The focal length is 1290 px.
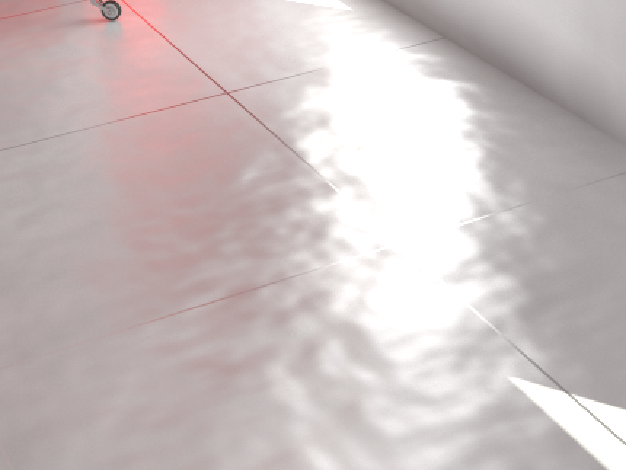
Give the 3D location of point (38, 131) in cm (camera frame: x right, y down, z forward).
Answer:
(-115, -43, 540)

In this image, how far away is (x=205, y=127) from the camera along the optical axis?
17.5 ft

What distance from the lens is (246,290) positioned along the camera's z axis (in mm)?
4256

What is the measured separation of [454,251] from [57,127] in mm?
1936

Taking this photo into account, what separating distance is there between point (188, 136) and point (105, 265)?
3.30 feet

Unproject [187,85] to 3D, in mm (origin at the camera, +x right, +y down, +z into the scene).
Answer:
(-558, -664, 5728)

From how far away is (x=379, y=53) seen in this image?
19.4 feet

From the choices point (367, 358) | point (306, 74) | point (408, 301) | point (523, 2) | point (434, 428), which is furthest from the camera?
point (306, 74)

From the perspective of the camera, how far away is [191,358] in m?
3.94

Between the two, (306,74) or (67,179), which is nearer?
(67,179)

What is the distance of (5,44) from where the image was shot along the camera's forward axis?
628 centimetres

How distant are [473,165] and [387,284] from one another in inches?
34.9

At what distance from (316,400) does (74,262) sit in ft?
3.88

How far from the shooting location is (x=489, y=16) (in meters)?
5.62

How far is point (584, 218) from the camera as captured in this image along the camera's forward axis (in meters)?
4.53

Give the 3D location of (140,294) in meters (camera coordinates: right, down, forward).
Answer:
(-0.57, 0.20, 4.27)

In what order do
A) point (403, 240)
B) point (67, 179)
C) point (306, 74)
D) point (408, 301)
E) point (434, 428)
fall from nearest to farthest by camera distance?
point (434, 428) → point (408, 301) → point (403, 240) → point (67, 179) → point (306, 74)

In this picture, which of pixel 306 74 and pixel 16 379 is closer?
pixel 16 379

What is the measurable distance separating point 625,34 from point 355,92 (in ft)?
4.06

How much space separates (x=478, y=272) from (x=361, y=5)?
100 inches

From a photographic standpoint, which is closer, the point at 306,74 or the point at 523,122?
the point at 523,122

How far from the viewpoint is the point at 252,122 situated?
17.6 ft

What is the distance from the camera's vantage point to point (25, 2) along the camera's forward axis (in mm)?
6783
